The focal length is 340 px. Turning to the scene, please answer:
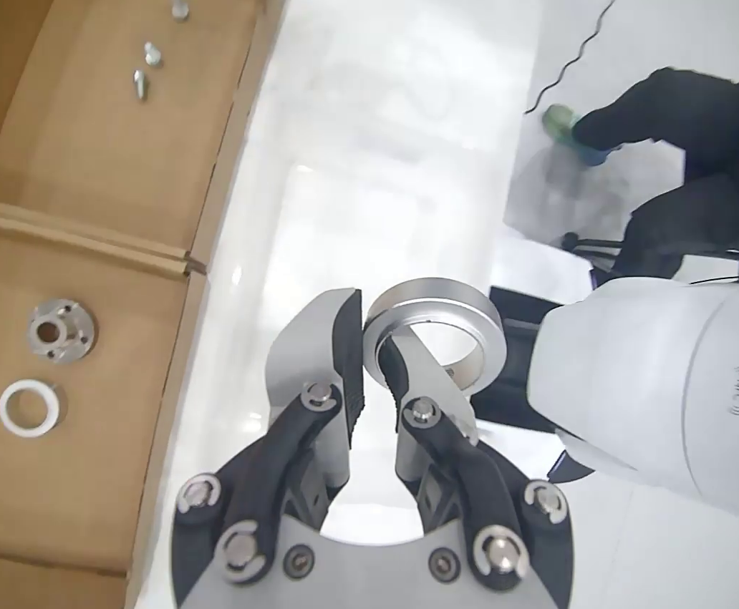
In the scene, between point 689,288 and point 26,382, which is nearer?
point 26,382

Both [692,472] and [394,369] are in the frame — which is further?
[692,472]

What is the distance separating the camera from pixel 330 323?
0.338 ft

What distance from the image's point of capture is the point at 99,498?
28.7 cm

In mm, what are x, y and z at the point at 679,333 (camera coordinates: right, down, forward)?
(281, 26, 295)

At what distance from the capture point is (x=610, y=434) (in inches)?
13.10

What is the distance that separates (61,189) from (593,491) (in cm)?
163.9

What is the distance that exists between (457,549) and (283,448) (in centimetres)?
4.2

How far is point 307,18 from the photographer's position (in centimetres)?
35.4

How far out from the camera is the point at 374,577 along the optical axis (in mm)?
55

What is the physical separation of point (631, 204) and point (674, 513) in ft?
4.337

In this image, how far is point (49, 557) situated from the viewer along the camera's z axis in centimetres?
27.3

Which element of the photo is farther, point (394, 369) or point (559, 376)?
point (559, 376)

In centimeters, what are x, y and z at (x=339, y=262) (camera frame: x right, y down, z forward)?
(-3.0, -4.3, 35.1)

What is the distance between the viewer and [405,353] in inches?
4.43

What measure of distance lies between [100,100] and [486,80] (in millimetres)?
399

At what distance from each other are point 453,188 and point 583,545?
148.6cm

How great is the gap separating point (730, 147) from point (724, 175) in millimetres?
64

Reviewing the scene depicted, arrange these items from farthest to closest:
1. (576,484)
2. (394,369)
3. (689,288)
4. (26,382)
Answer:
(576,484) → (689,288) → (26,382) → (394,369)

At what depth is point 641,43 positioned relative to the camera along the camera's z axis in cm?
141.3

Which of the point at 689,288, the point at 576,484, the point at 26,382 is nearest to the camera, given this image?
the point at 26,382

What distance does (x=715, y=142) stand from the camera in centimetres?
77.5

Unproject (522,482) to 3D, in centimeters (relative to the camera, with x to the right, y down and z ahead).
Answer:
(3.6, 4.2, 7.7)
